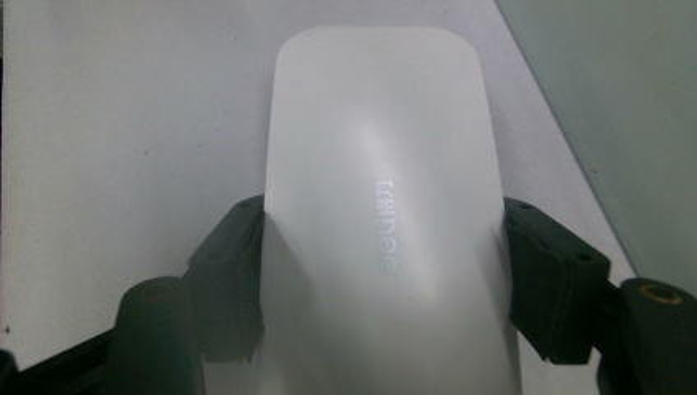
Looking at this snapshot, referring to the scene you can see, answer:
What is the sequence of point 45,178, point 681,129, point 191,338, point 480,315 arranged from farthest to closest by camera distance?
point 45,178, point 681,129, point 480,315, point 191,338

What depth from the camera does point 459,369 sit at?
70 millimetres

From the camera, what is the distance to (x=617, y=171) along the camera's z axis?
11.6cm

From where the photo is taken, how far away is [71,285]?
0.113m

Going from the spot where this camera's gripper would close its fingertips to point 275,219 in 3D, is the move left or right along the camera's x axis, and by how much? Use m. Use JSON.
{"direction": "left", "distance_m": 0.025}

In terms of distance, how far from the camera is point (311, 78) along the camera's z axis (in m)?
0.091

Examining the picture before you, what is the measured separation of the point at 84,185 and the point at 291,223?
0.297 feet

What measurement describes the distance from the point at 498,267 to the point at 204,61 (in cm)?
12.7

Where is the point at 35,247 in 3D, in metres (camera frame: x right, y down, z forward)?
(-0.103, 0.017, 0.117)

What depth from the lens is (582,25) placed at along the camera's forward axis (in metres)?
0.121

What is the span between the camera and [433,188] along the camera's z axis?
8.2 centimetres

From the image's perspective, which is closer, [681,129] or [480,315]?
[480,315]

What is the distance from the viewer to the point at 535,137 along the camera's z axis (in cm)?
13.0

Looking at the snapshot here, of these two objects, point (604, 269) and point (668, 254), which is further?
point (668, 254)

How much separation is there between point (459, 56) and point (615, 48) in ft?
0.197

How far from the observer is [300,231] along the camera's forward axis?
7.9 centimetres

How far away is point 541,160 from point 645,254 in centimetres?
4.3

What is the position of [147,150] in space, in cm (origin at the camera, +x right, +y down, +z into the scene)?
(-7.2, -1.7, 12.7)

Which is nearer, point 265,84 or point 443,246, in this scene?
point 443,246

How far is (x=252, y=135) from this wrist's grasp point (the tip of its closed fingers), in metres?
0.054

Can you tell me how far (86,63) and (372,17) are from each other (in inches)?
4.51

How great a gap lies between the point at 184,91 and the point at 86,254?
0.066m

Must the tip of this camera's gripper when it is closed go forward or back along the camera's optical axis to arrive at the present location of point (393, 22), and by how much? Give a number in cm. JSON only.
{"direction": "forward", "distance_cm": 3.4}

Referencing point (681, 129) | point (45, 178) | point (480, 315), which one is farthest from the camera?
point (45, 178)

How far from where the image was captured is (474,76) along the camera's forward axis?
3.63 inches

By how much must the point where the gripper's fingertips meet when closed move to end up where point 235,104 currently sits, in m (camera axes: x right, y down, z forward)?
(-0.051, -0.041, 0.021)

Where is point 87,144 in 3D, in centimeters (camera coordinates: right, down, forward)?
(-9.4, -1.9, 12.8)
